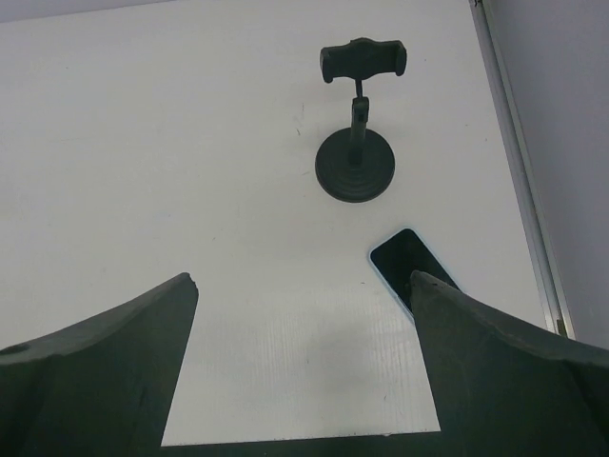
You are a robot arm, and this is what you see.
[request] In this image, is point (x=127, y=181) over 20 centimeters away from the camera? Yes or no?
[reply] yes
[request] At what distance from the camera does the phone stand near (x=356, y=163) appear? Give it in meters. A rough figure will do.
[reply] The camera is 0.51 meters from the phone stand near (x=356, y=163).
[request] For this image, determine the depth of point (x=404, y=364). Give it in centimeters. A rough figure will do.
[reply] Looks like 46 centimeters.
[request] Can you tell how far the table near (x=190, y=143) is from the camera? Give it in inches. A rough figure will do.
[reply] 22 inches or so.
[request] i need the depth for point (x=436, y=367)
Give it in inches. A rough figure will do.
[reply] About 5 inches from the camera.
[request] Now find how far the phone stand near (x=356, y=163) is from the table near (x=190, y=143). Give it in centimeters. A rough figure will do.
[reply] About 25 centimeters.
